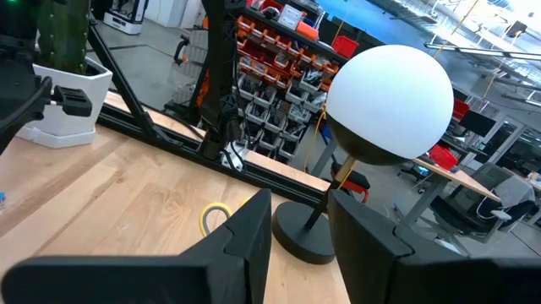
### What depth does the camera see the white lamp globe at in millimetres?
Roughly 397 millimeters from the viewpoint.

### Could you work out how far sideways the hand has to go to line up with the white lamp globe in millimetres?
Close to 162 millimeters to the right.

